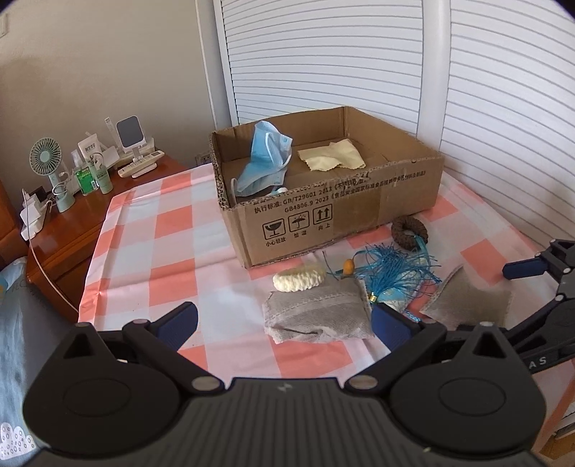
<question>distance the spot at 199,436 and the spot at 248,54
Measure in cm. Use a full sentence.</question>
<answer>Between the spot at 199,436 and the spot at 248,54, the distance is 94.0 cm.</answer>
<question>is the spot at 332,125 more distant from the lens than the spot at 319,327</question>
<answer>Yes.</answer>
<question>Can you tell how far the spot at 282,371 is from the camera, in cm? Use a full sentence.</question>
<answer>From where the picture was taken, the spot at 282,371 is about 19.1 cm away.</answer>
<question>camera to the spot at 248,54 distance pls
Measure in cm. Use a full sentence.</question>
<answer>The camera sees the spot at 248,54 at a depth of 71.6 cm.</answer>
<question>Estimate the true distance between the spot at 319,327 and the spot at 282,371. Measure in cm. Use a full sentence.</question>
<answer>The distance separating the spot at 319,327 and the spot at 282,371 is roughly 4.6 cm.</answer>
<question>I'm trying to tell which is farther from the camera, the spot at 92,125 or the spot at 199,436. Use a full sentence.</question>
<answer>Seen from the camera, of the spot at 92,125 and the spot at 199,436 the further one is the spot at 92,125.</answer>
